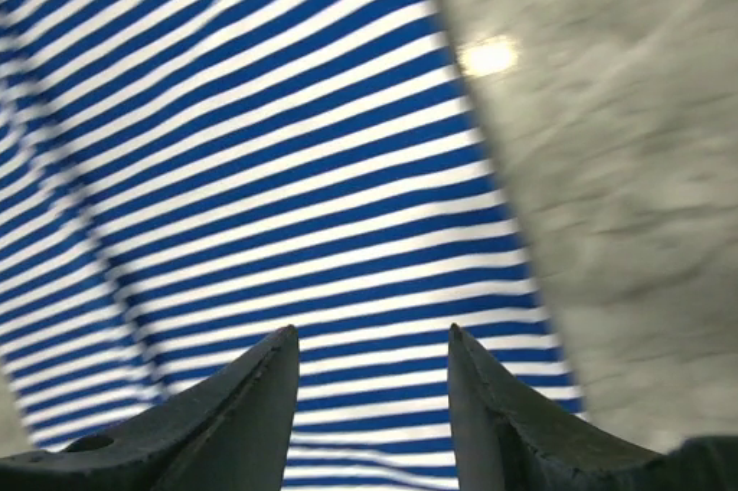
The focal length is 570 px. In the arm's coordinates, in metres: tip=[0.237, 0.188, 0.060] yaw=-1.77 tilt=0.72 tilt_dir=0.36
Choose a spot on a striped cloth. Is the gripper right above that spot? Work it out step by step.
Striped cloth: at (198, 143)
Spot straight below the gripper: (439, 290)
Error right in the picture ≈ -0.098 m
Error up in the picture ≈ 0.046 m
Picture right, in the arm's axes = (cos(yaw), sin(yaw)) = (cos(-1.77), sin(-1.77)) = (-0.198, -0.980)
Picture up, in the arm's axes = (-sin(yaw), cos(yaw)) = (0.980, -0.198)
Move = error right × picture right + error up × picture up = -0.098 × (-0.198, -0.980) + 0.046 × (0.980, -0.198) = (0.064, 0.087) m
Target = tip + move = (0.237, 0.188) + (0.064, 0.087) = (0.301, 0.275) m
Length of the move = √(0.064² + 0.087²) = 0.108 m
Lined up (within 0.02 m)? 0.108 ≥ 0.02, so no
